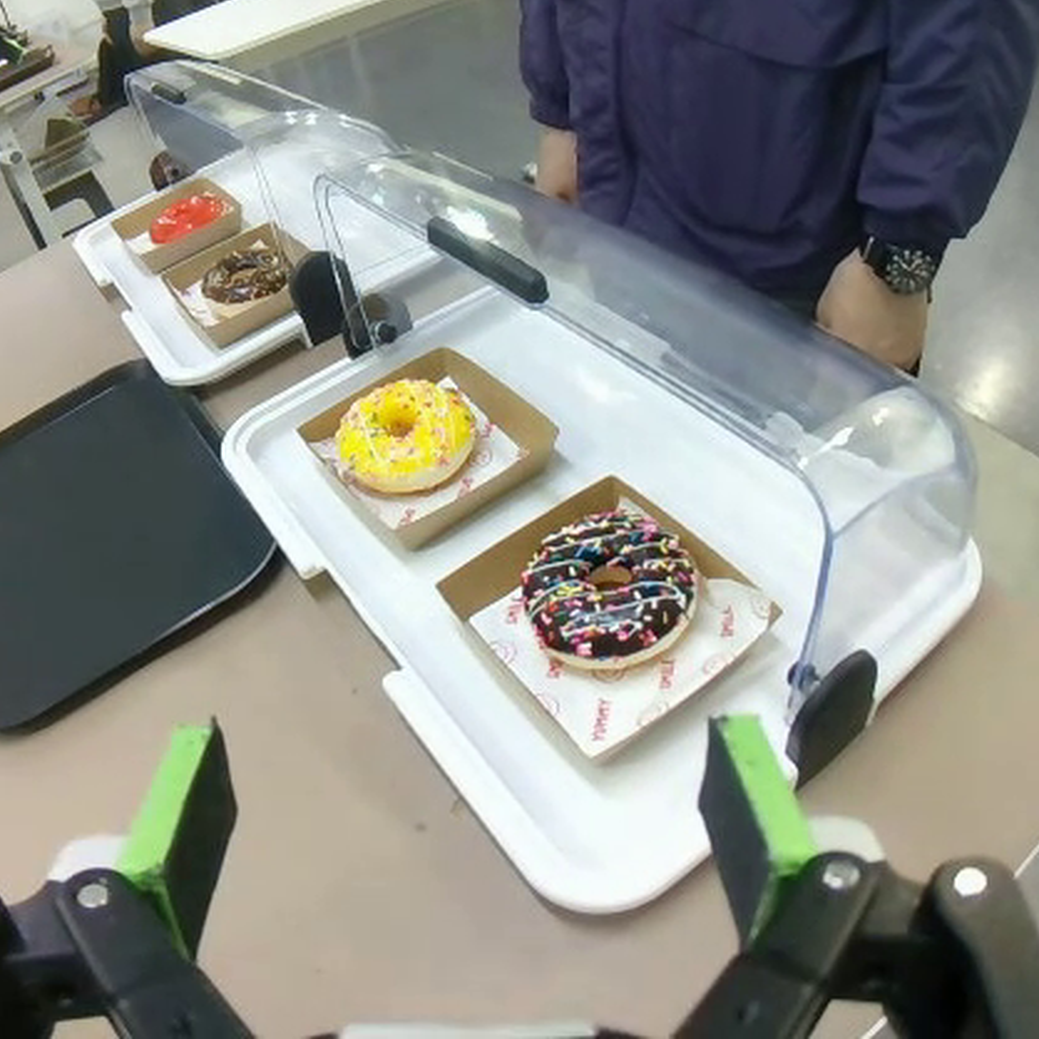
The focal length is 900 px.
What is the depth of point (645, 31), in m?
0.668
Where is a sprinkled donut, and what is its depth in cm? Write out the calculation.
Position in the image: (610, 585)
Edges: (536, 626), (687, 556)
Size in pixels = sqrt((687 - 536)**2 + (626 - 556)**2) = 166 px
Physical size ~ 8.8 cm
Depth = focal length * physical size / size in pixels = 900 * 8.8 / 166 = 47.7 cm
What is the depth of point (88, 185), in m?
2.308
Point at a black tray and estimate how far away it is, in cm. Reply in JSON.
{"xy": [90, 530], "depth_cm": 64.8}
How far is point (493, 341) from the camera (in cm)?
70.0
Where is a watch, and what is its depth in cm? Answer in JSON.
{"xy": [908, 267], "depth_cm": 60.0}
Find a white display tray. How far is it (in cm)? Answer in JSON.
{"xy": [605, 833], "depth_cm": 39.2}
